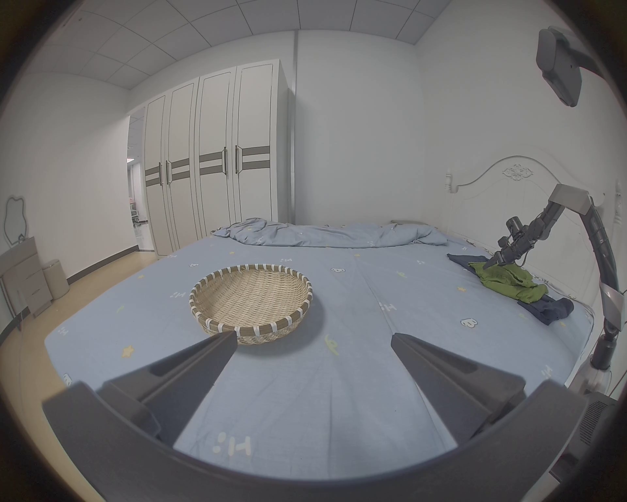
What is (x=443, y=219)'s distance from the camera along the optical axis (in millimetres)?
1320

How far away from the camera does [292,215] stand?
1896 mm

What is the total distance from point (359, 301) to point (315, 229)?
2.085 feet

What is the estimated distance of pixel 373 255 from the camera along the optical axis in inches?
30.86

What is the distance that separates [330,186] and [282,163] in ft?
1.914

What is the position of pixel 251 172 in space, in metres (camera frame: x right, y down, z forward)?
(-0.520, -0.639, 1.259)

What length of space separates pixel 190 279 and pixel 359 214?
174.1 centimetres

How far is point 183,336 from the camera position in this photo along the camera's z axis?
297 millimetres

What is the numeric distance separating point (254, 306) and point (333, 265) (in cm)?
35.6

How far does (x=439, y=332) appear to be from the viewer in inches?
12.42

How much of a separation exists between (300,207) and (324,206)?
0.882ft

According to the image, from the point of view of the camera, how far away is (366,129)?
1.549 meters

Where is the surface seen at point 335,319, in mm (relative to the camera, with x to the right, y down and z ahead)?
(49, 165, 385)

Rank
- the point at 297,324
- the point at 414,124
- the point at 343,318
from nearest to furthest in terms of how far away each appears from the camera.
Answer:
1. the point at 297,324
2. the point at 343,318
3. the point at 414,124

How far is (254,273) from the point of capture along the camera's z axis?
18.97 inches

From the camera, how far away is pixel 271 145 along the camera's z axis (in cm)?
118.6

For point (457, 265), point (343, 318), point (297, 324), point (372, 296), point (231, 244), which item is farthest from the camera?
point (231, 244)

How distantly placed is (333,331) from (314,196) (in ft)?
5.497

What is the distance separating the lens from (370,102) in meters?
1.425

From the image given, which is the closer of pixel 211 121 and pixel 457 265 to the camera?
pixel 457 265

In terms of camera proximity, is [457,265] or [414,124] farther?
[414,124]

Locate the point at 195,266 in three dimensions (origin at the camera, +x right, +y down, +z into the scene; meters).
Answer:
(-0.522, 0.070, 0.642)

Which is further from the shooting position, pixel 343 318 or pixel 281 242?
pixel 281 242
